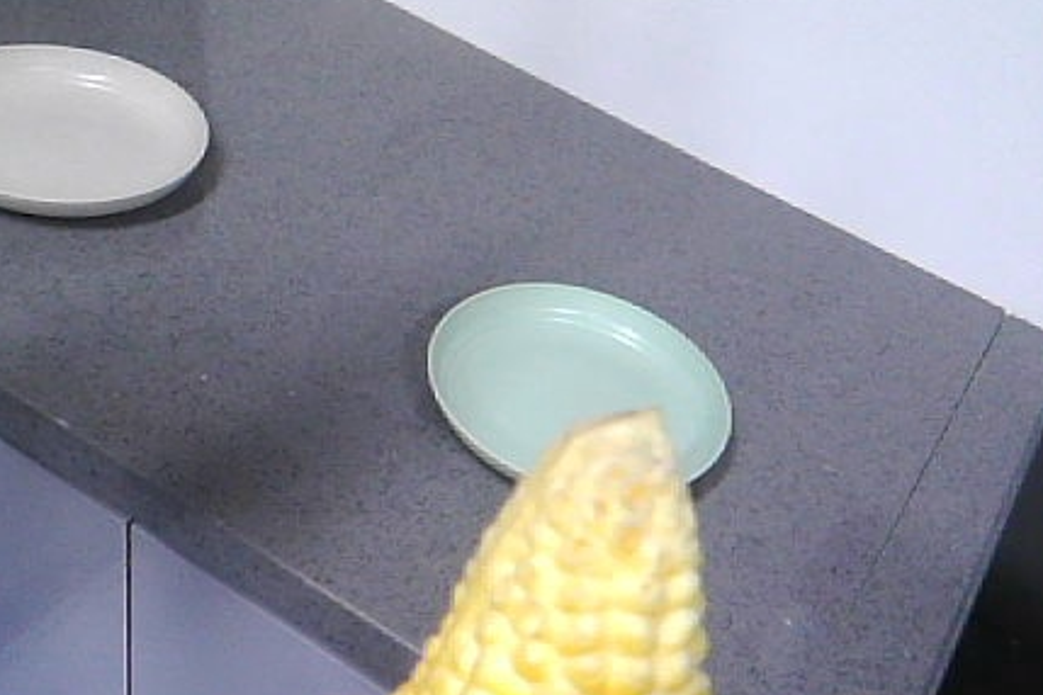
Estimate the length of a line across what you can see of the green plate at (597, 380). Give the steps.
Physical size ≈ 19.6 cm
Edges: (428, 376), (722, 384)
Apparent size = √((722 - 428)² + (384 - 376)²) = 294 px
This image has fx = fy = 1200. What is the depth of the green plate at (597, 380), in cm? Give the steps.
Depth = focal length · physical size / apparent size = 1200 · 19.6 / 294 = 80.0 cm
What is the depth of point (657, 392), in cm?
79.1
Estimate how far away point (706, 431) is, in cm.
76.6
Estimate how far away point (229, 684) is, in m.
0.751
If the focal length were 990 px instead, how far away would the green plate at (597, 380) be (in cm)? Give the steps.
Depth = focal length · physical size / apparent size = 990 · 19.6 / 294 = 66.0 cm
